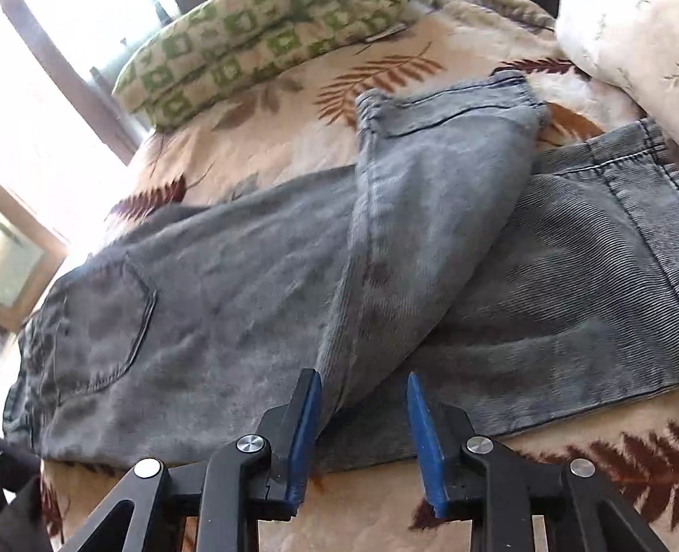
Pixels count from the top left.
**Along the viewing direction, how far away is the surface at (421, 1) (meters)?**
0.426

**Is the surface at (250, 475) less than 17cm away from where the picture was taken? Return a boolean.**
True

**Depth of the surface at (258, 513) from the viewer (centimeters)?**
6.6

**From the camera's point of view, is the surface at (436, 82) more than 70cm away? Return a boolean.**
False

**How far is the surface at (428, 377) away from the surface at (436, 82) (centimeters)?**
28.7

